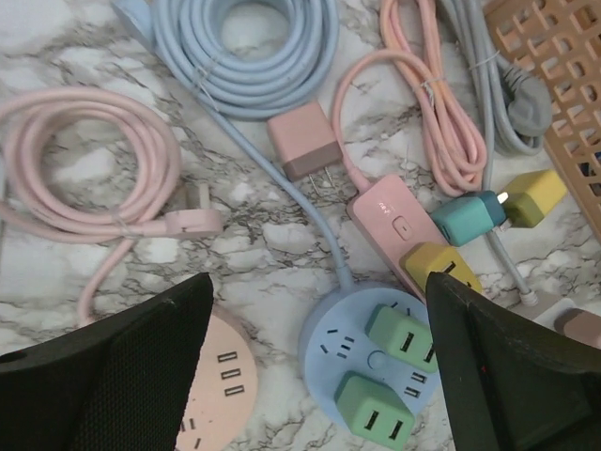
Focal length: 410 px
Q: In the camera image, which way does the gripper travel when it goes straight from the round pink socket hub over to the pink power strip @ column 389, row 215: right or left?
1) right
2) left
A: 1) right
Q: Which way would a fan aimed from the round pink socket hub at the teal charger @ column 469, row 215 push the air, right or left as seen by the camera?
1) left
2) right
A: 2) right
Q: In top-left-origin pixel coordinates, is the y of the teal charger minus the y of the round pink socket hub negative or positive?
1) positive
2) negative
A: 2) negative
Q: Is the pink power strip in the direction the gripper goes when it moves right in the camera image?
1) no
2) yes
A: 2) yes
Q: If y increases upward from the bottom of the image, is the y of the round pink socket hub minus the y of the teal charger negative or positive?
1) positive
2) negative
A: 2) negative
Q: Would the teal charger be left of centre in a horizontally flipped copy of this image?
1) yes
2) no
A: 1) yes
